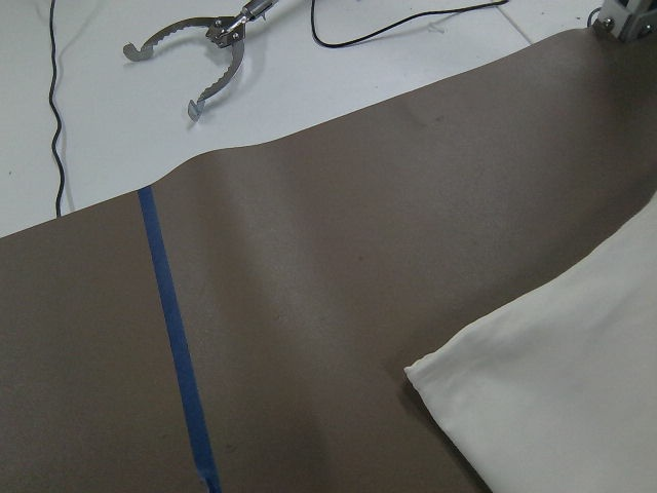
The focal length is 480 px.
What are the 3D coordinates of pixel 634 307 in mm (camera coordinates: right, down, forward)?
(170, 32, 264)

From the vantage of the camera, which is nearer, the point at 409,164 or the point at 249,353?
the point at 249,353

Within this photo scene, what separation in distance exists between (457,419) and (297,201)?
168 mm

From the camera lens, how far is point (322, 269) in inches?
11.72

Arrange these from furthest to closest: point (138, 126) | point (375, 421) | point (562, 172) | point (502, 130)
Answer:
point (138, 126)
point (502, 130)
point (562, 172)
point (375, 421)

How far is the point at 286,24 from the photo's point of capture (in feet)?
1.901

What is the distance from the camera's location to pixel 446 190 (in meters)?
0.316

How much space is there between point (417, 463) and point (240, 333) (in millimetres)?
121

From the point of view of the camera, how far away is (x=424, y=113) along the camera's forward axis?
35.0 centimetres

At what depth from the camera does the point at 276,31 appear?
0.575 m

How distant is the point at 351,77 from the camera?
0.524 metres

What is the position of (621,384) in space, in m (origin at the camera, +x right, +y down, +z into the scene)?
(0.151, 0.070, 0.246)

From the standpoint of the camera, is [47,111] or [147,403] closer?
[147,403]

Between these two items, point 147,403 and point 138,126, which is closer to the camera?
point 147,403

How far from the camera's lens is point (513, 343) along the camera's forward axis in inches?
10.33

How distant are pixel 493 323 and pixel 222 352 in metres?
0.156

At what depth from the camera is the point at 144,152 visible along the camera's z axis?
1.647 ft

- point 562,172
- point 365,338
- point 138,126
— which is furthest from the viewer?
point 138,126

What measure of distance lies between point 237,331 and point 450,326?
0.407 ft

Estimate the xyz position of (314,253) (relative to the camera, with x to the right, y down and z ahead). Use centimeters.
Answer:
(-0.9, 0.2, 30.4)

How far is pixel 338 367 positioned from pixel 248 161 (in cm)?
16.4

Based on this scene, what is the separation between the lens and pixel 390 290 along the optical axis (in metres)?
0.287

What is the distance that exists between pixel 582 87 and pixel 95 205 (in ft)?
1.183
